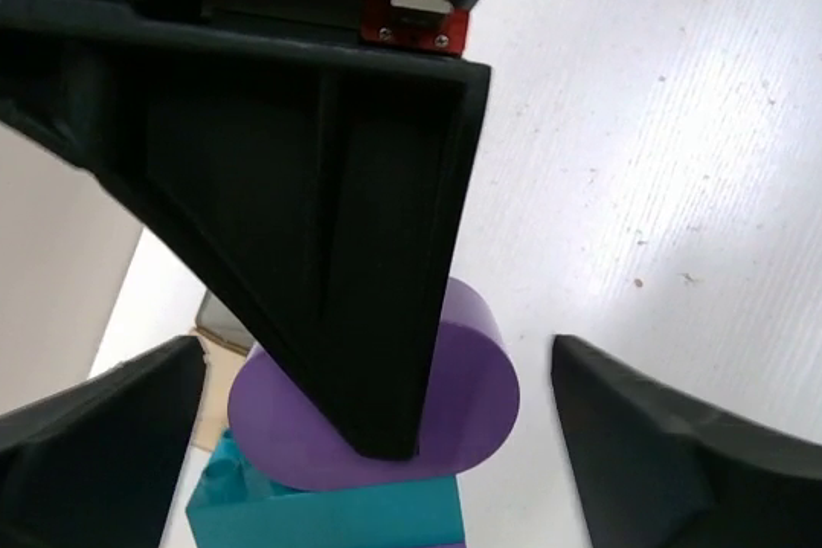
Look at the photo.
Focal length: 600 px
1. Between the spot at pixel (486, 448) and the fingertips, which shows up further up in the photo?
the fingertips
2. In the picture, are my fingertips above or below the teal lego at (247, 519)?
above
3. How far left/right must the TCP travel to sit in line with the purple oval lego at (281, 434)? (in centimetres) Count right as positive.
-1.8
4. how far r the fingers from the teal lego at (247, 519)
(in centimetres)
4.9
